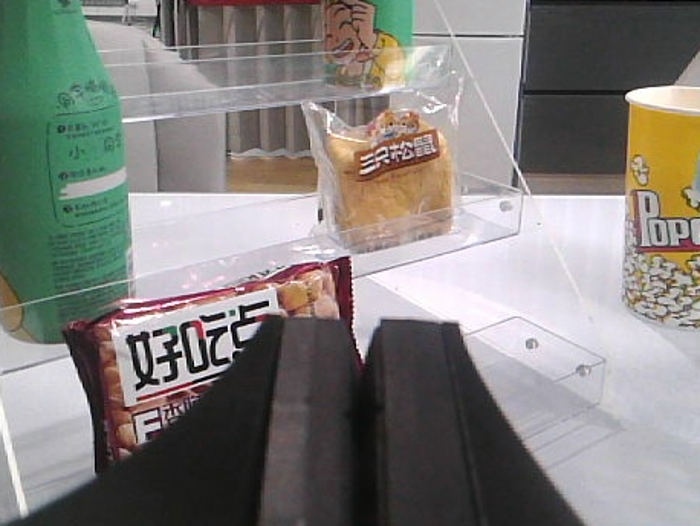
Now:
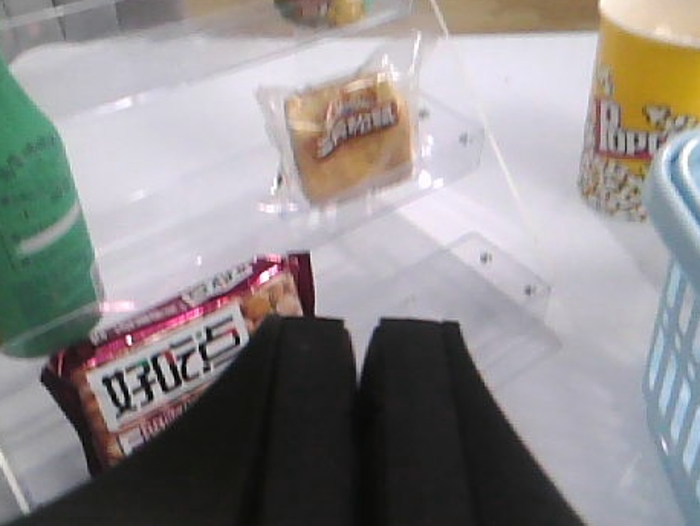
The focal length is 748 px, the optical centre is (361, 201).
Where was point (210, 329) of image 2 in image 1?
[244, 309]
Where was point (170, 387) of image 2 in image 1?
[196, 367]
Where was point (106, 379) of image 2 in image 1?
[130, 338]
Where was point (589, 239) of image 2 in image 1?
[640, 340]
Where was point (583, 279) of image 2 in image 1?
[638, 372]
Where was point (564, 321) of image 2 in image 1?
[623, 406]
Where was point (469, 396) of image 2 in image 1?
on the gripper
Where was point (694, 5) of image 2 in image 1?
out of view
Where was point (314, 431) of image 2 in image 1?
on the gripper
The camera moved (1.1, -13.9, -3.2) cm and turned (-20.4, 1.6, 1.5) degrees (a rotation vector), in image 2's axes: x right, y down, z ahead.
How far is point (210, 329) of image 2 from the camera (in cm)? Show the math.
Same point in image 1: (244, 309)
Lens distortion: small
Without the rotation = (244, 309) rotated by (20.4, -1.6, -1.5) degrees = (220, 43)
Parallax in y = 43 - 329 = -286 px
Pixels from centre = 43 - 201 = -158 px
Depth = (focal length * move down - pixels from centre * move ahead) / parallax = (748 * (-13.9) - (-158) * (-3.2)) / (-286) = (-10397.2 - 505.6) / (-286) = -10902.8 / (-286) = 38.1 cm
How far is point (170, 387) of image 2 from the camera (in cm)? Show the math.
Same point in image 1: (196, 367)
Lens distortion: small
Without the rotation = (196, 367) rotated by (20.4, -1.6, -1.5) degrees = (177, 102)
Parallax in y = 102 - 387 = -285 px
Pixels from centre = 102 - 201 = -99 px
Depth = (focal length * move down - pixels from centre * move ahead) / parallax = (748 * (-13.9) - (-99) * (-3.2)) / (-285) = (-10397.2 - 316.8) / (-285) = -10714 / (-285) = 37.6 cm
